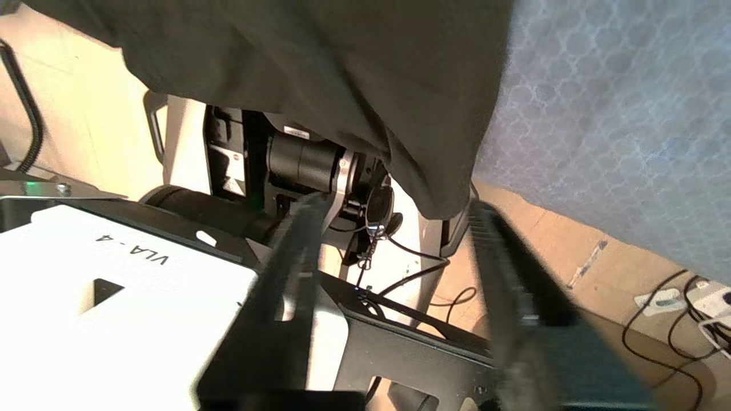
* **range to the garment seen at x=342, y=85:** 15.1 cm
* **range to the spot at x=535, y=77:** 11.9 cm
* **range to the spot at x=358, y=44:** 13.5 cm
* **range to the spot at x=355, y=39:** 13.4 cm
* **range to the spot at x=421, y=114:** 14.2 cm
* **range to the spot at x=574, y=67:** 11.3 cm
